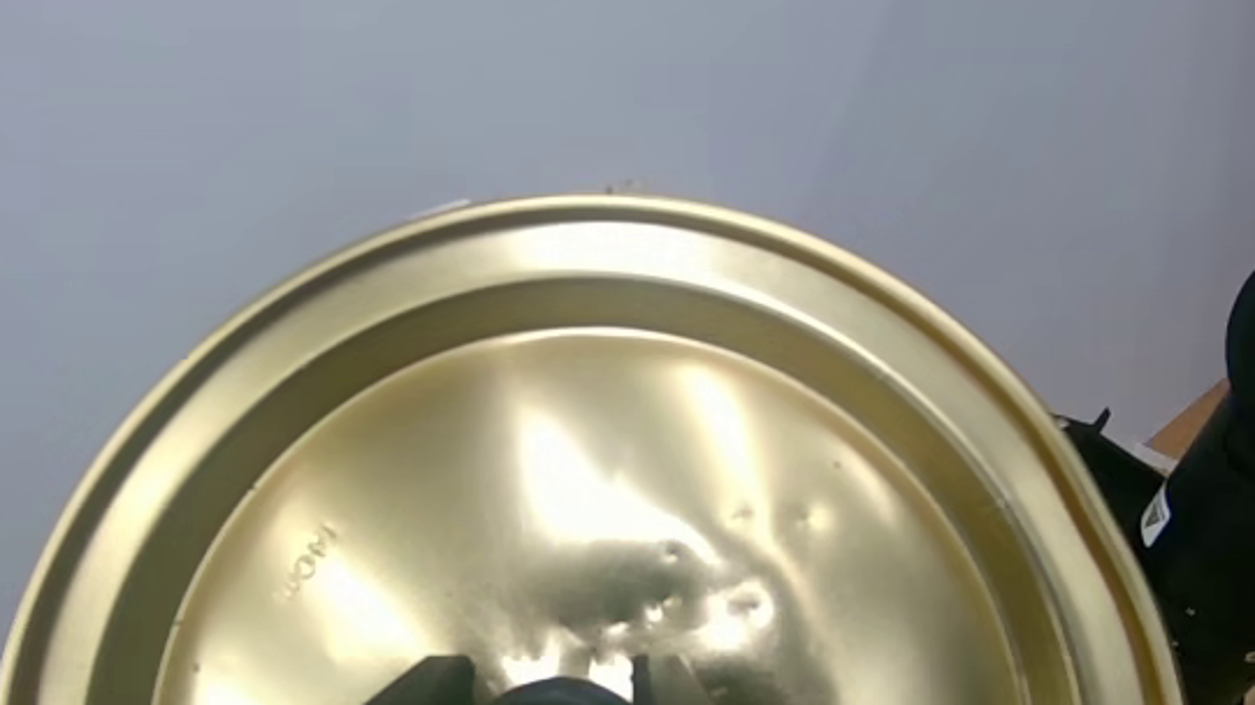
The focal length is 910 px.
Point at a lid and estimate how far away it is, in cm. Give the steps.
Location: (569, 434)
Endpoints: (68, 512), (1165, 646)
Size in pixels = √((1165 - 68)² + (646 - 512)²) = 1105 px
Real size ≈ 16.6 cm
Distance = focal length × real size / size in pixels = 910 × 16.6 / 1105 = 13.7 cm
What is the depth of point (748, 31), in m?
0.394
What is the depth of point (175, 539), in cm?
14.4
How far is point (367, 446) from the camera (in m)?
0.148
